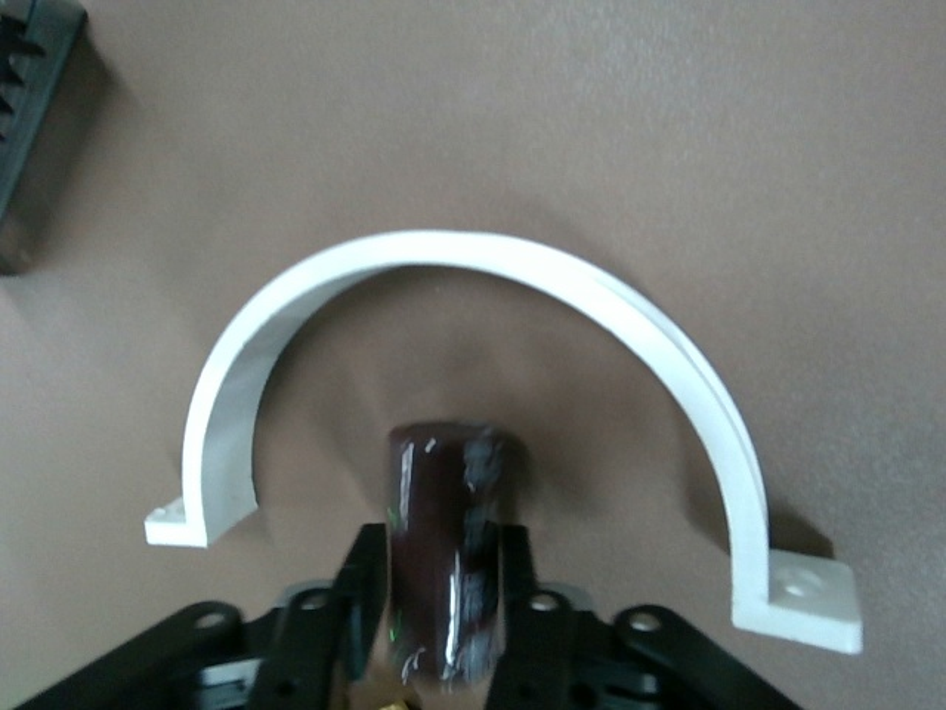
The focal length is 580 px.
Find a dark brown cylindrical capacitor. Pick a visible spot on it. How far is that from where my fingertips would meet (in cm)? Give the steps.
Where the fingertips would meet: at (441, 578), depth ~ 16.4 cm
Dark brown cylindrical capacitor: at (448, 465), depth ~ 14.2 cm
Forward = object depth - fingertip depth = 14.2 - 16.4 = -2.2 cm
Right of the fingertips ~ 0.3 cm
Down from the fingertips ~ -3.6 cm
Straight-line distance = sqrt(forward**2 + right**2 + down**2) = sqrt((-2.2)**2 + 0.3**2 + (-3.6)**2) = 4.2 cm
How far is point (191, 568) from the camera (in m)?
0.214
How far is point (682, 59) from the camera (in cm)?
12.8
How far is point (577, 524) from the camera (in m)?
0.162
